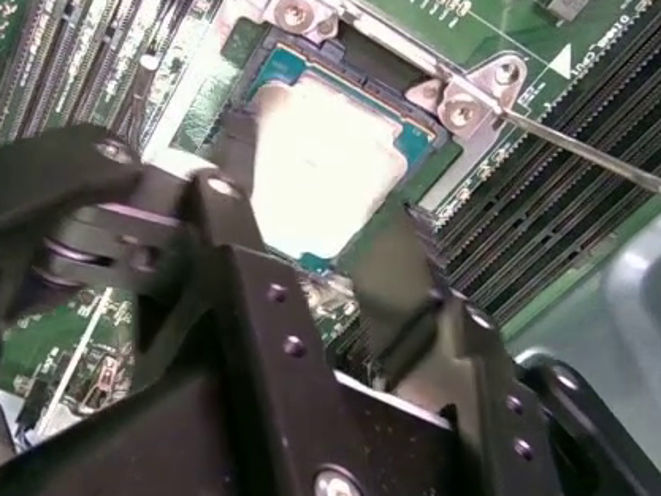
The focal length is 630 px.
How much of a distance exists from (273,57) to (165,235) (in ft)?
0.197

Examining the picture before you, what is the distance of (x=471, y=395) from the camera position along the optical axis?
0.096 metres

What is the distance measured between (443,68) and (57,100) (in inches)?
3.69

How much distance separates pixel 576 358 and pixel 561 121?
0.226 ft

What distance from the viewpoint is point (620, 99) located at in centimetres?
15.6

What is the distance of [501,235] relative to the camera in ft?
0.589

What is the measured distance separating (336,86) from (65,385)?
147 mm

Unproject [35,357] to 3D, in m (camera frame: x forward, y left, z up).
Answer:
(0.213, 0.104, -0.039)

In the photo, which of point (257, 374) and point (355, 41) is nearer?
point (257, 374)

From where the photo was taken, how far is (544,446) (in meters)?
0.091

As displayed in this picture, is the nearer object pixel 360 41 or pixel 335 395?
pixel 335 395

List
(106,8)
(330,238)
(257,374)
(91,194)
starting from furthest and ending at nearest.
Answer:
(330,238) → (106,8) → (91,194) → (257,374)

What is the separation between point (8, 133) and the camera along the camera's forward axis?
15.5 centimetres

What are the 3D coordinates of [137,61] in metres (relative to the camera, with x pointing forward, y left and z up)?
(0.146, 0.046, 0.045)

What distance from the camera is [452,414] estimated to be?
9.7 cm

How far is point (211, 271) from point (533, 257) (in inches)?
4.75

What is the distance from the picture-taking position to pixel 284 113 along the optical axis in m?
0.149

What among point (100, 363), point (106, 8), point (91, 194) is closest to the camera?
point (91, 194)

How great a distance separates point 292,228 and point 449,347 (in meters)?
0.072

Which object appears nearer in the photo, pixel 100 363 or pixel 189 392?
pixel 189 392

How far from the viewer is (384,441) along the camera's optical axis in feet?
0.272

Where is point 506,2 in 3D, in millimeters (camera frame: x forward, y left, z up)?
(143, -39, 55)

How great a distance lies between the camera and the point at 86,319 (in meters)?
0.202
